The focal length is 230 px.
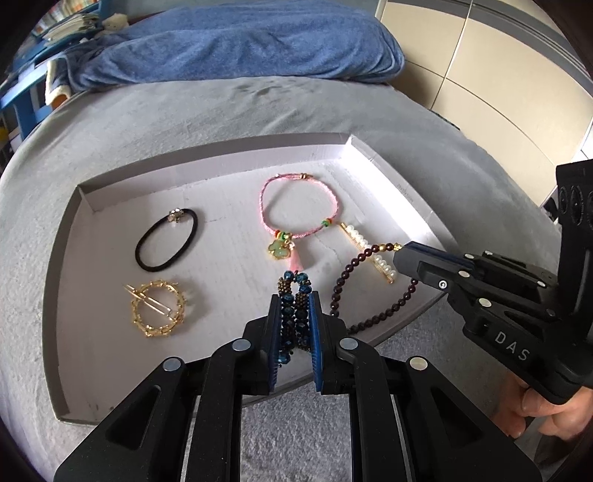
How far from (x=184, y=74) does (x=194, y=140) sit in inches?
20.63

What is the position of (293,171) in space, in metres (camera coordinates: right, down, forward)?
(-0.003, -0.074, 0.222)

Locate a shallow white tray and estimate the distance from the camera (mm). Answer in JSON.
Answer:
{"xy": [389, 178], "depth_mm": 204}

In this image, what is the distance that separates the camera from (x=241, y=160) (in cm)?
20.1

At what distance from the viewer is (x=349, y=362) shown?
0.07 m

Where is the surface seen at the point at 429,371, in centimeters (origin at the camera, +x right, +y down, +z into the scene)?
(4.5, 4.2, 5.8)

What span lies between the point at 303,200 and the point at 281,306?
11.1 cm

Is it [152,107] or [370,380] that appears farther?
[152,107]

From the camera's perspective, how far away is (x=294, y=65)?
597 millimetres

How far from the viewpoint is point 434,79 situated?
3.096 feet

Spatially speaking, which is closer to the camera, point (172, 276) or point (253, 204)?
point (172, 276)

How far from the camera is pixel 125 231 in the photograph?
150mm

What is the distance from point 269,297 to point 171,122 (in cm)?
31.5

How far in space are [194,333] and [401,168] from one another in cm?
31.2

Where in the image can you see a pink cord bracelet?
(297, 208)

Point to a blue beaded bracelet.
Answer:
(295,289)

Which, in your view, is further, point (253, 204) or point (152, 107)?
point (152, 107)

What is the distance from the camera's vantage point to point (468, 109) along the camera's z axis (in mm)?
836

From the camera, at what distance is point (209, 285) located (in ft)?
0.46

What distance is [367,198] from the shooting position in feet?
0.71
